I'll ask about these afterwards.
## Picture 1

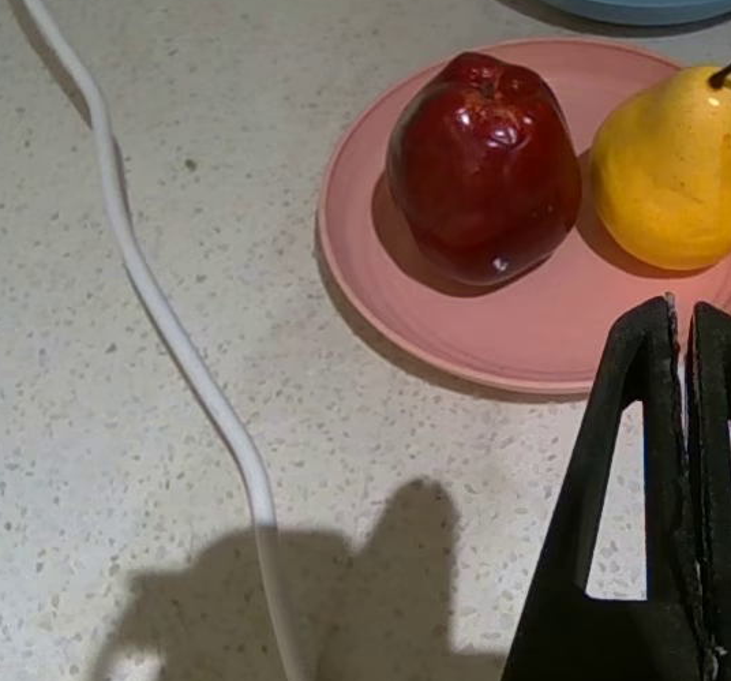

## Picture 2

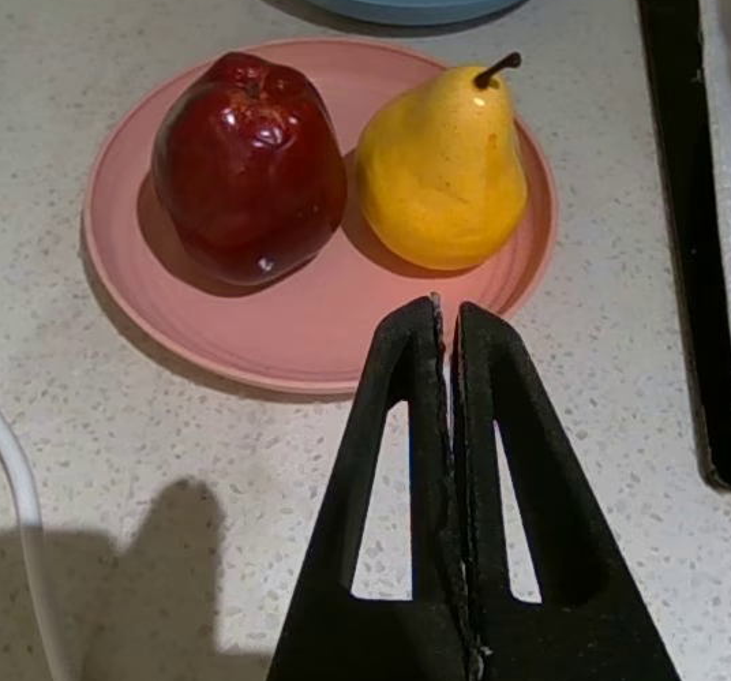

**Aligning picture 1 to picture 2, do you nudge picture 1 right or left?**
Left

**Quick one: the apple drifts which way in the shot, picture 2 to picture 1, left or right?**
Right

